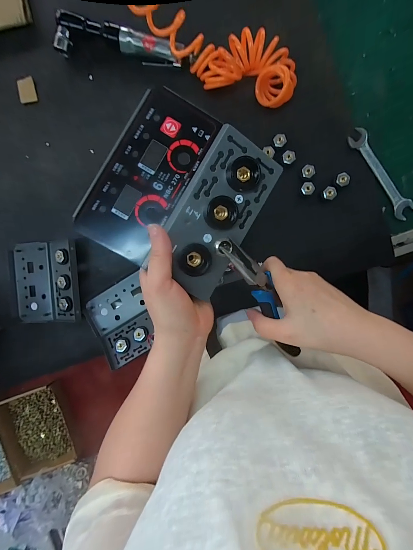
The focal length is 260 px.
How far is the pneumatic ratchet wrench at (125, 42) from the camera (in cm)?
49.0
